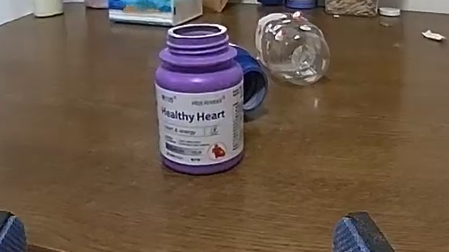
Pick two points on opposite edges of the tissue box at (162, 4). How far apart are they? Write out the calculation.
True size ≈ 16.4 cm
Edge pixels: (107, 2), (202, 7)
Size in pixels = √((202 - 107)² + (7 - 2)²) = 95 px
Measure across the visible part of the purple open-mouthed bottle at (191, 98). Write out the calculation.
True size ≈ 6.0 cm
Edge pixels: (156, 98), (243, 98)
Size in pixels = 243 - 156 = 87 px
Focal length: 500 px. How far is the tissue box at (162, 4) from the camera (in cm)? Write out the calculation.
Depth = focal length · true size / size in pixels = 500 · 16.4 / 95 = 86.3 cm
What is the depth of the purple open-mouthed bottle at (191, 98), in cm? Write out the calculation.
Depth = focal length · true size / size in pixels = 500 · 6.0 / 87 = 34.5 cm
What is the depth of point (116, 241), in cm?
28.1
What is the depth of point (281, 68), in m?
0.517
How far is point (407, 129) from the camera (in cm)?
39.9
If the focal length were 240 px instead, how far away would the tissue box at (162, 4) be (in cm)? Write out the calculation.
Depth = focal length · true size / size in pixels = 240 · 16.4 / 95 = 41.4 cm
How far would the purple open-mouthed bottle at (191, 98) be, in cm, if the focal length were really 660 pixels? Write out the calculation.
Depth = focal length · true size / size in pixels = 660 · 6.0 / 87 = 45.5 cm
